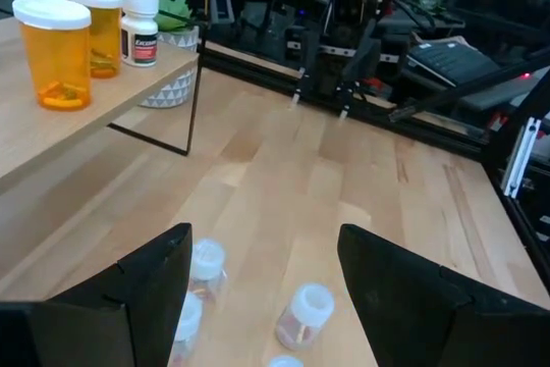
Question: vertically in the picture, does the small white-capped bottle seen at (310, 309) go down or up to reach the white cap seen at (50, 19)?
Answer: up

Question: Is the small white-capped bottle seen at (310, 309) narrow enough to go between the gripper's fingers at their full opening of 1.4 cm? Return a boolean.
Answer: False

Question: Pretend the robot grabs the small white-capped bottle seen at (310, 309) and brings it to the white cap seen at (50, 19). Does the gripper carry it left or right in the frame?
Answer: left

